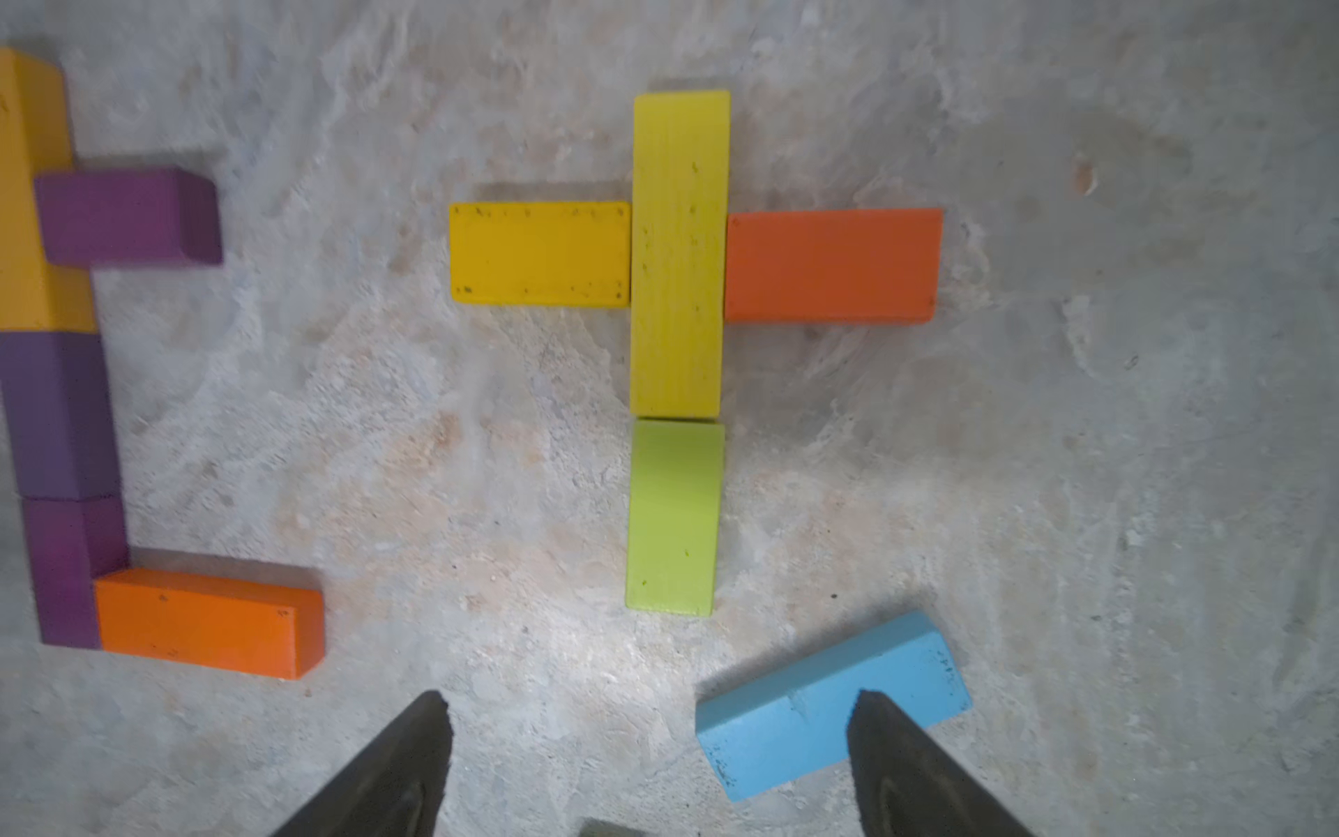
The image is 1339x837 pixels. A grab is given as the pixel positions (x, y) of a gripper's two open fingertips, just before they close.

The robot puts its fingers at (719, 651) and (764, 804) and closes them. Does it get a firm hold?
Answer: Yes

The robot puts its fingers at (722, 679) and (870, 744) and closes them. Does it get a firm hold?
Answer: No

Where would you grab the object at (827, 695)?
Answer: [[788, 630], [851, 764]]

